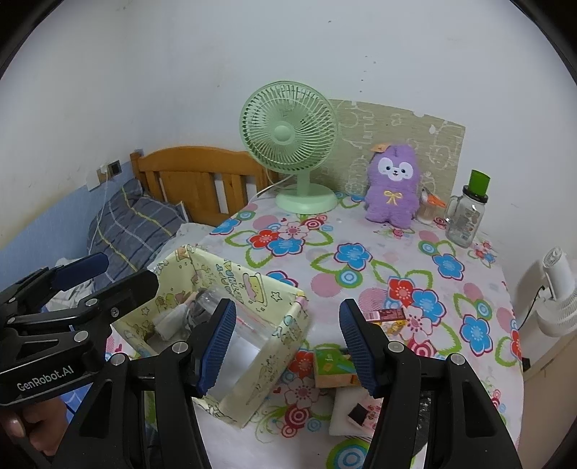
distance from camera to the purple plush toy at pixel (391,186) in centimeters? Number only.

47.5

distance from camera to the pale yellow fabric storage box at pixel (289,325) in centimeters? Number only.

20.2

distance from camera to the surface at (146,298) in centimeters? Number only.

10.8

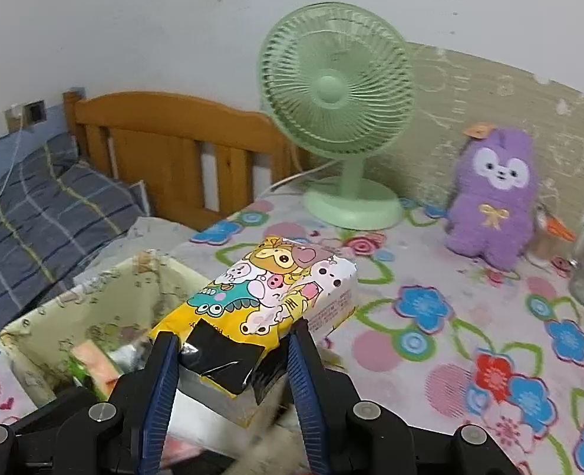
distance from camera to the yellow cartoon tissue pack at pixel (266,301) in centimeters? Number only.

13.2

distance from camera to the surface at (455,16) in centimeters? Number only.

47.8

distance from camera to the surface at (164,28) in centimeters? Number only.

77.9

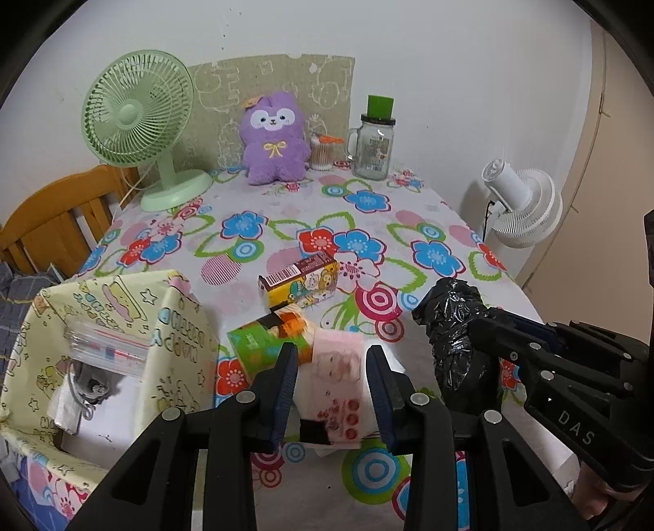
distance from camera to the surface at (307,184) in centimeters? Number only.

47.1

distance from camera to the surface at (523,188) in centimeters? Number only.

53.6

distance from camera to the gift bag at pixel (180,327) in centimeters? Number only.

13.8

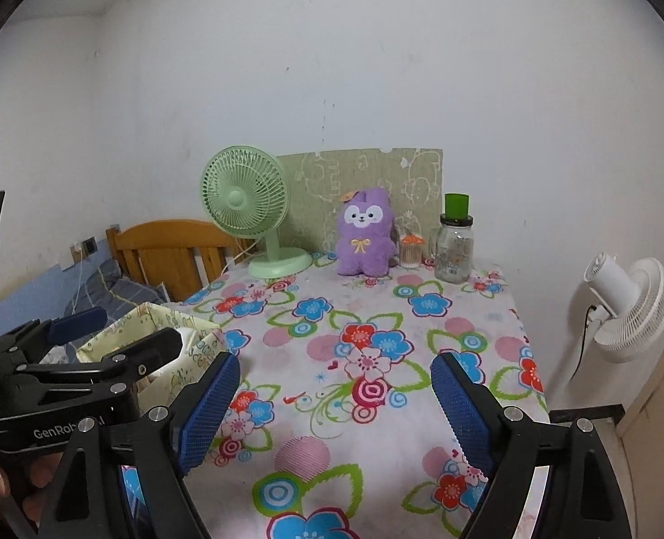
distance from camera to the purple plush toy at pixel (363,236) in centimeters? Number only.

62.1

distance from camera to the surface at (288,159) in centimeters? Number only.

73.2

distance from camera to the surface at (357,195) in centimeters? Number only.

67.8

